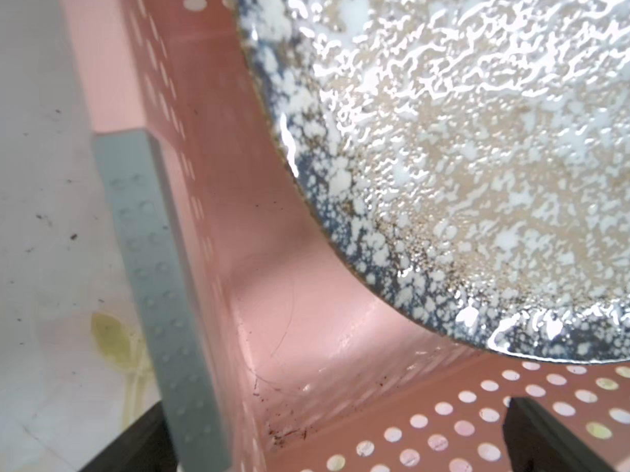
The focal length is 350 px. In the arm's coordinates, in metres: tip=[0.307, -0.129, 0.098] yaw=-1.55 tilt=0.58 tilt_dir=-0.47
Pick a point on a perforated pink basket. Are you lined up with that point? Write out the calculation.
Perforated pink basket: pixel (362, 409)
Spot straight below the gripper: (297, 338)
Error right in the image ≈ 0.034 m
Error up in the image ≈ -0.038 m
Image right, in the arm's axes = (cos(yaw), sin(yaw)) = (cos(-1.55), sin(-1.55)) = (0.021, -1.000)
Image up, in the arm's axes = (-sin(yaw), cos(yaw)) = (1.000, 0.021)
Move = error right × image right + error up × image up = 0.034 × (0.021, -1.000) + (-0.038) × (1.000, 0.021) = (-0.037, -0.035) m
New position = tip + move = (0.307, -0.129) + (-0.037, -0.035) = (0.270, -0.164) m
Distance to move = √((-0.037)² + (-0.035)²) = 0.051 m
Lined up (within 0.02 m)? 0.051 ≥ 0.02, so no
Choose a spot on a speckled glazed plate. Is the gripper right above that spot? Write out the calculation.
Speckled glazed plate: pixel (553, 106)
Spot straight below the gripper: (297, 338)
Error right in the image ≈ 0.073 m
Error up in the image ≈ 0.088 m
Image right, in the arm's axes = (cos(yaw), sin(yaw)) = (cos(-1.55), sin(-1.55)) = (0.021, -1.000)
Image up, in the arm's axes = (-sin(yaw), cos(yaw)) = (1.000, 0.021)
Move = error right × image right + error up × image up = 0.073 × (0.021, -1.000) + 0.088 × (1.000, 0.021) = (0.090, -0.071) m
New position = tip + move = (0.307, -0.129) + (0.090, -0.071) = (0.397, -0.200) m
Distance to move = √(0.090² + (-0.071)²) = 0.115 m
Lined up (within 0.02 m)? 0.115 ≥ 0.02, so no
